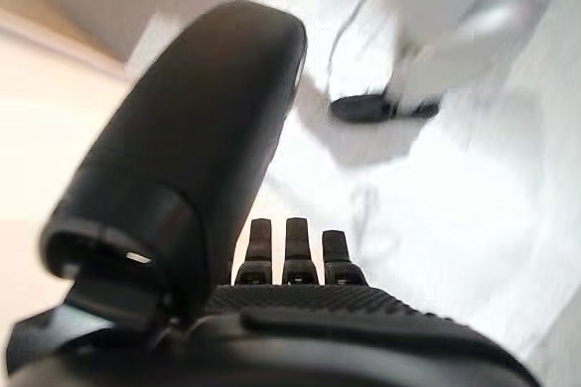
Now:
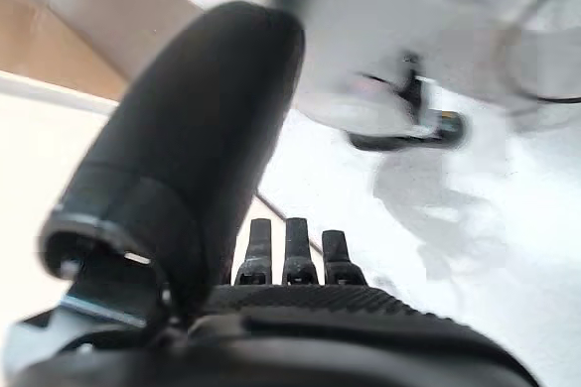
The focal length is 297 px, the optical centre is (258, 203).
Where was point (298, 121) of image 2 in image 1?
hidden
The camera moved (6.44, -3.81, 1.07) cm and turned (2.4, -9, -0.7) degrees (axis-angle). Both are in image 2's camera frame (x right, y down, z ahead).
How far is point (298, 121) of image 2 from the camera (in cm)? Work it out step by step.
Same point in image 1: hidden, so can't triangulate
Estimated depth ≈ 56.9 cm
